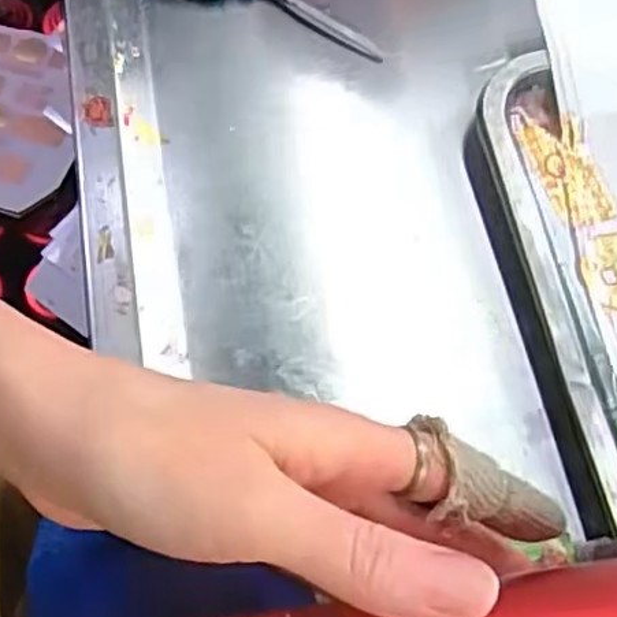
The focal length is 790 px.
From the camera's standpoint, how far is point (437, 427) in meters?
0.25

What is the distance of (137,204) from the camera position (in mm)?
386

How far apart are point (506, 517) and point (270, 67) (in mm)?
278

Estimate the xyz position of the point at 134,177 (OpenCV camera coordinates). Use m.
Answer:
(-0.090, -0.068, 0.391)

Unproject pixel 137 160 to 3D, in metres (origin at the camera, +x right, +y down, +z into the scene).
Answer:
(-0.091, -0.078, 0.399)

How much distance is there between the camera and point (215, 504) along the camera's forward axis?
191 mm

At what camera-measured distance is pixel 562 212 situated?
41.9 centimetres

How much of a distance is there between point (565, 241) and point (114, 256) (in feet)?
0.72

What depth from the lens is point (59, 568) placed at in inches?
10.96

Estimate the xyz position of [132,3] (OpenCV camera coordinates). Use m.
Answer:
(-0.104, -0.177, 0.438)

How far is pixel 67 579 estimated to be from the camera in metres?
0.28

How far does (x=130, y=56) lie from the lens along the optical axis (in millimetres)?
423

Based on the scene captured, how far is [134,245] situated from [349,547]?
0.22 m

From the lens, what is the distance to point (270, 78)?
0.43 meters

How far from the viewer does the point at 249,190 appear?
405 millimetres

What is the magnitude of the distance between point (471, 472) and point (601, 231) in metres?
0.21
